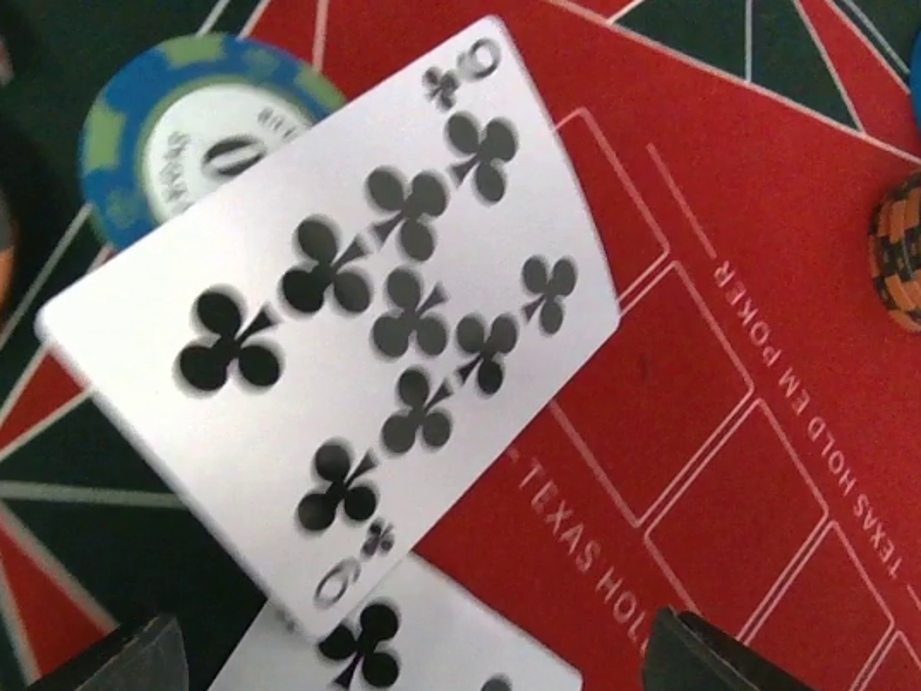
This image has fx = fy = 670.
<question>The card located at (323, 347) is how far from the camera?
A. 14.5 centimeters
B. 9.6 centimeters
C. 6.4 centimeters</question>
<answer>B</answer>
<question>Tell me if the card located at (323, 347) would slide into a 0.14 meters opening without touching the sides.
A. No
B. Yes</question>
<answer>B</answer>
